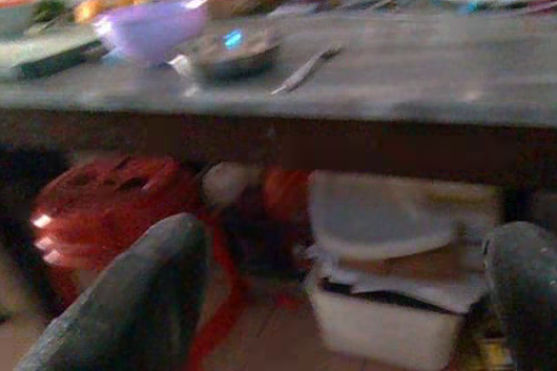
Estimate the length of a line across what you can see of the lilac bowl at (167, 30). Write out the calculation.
True size: about 12.4 cm
Endpoints: (104, 43), (204, 24)
Size in pixels = sqrt((204 - 104)^2 + (43 - 24)^2) = 102 px
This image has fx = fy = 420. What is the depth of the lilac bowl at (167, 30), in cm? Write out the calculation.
Depth = focal length * true size / size in pixels = 420 * 12.4 / 102 = 51.1 cm
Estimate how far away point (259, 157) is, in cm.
44.8
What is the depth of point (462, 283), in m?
0.821
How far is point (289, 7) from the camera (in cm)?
79.9
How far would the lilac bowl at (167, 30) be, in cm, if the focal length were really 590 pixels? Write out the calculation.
Depth = focal length * true size / size in pixels = 590 * 12.4 / 102 = 71.7 cm
